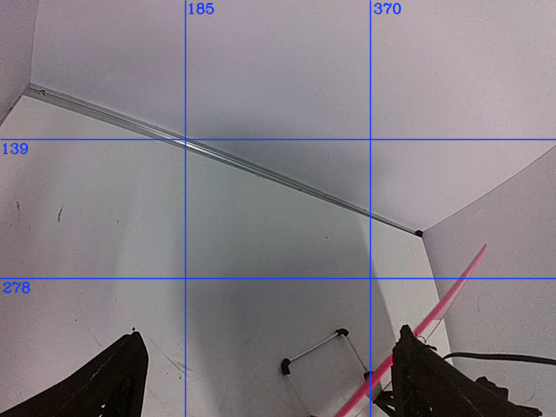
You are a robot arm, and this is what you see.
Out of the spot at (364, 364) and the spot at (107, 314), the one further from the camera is the spot at (364, 364).
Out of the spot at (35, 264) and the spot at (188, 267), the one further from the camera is the spot at (188, 267).
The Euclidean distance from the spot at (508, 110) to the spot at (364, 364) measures 61.9 cm.
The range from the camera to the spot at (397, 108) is 50.3 cm.
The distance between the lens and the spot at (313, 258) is 55.2 cm.
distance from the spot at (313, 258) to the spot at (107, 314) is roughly 37.5 cm
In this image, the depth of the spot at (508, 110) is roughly 48.7 cm.
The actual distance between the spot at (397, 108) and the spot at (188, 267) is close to 45.7 cm.
